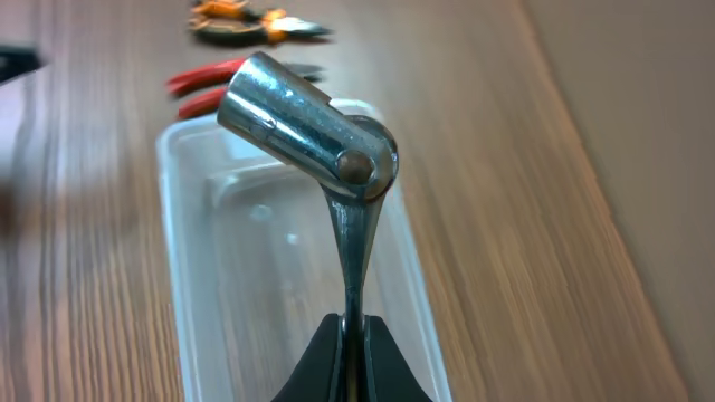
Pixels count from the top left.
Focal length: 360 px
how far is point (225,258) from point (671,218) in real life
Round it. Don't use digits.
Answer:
nineteen inches
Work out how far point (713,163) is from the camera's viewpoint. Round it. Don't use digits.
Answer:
thirteen inches
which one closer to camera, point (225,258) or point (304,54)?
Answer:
point (225,258)
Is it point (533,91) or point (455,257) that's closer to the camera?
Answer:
point (455,257)
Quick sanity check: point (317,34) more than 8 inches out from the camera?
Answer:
yep
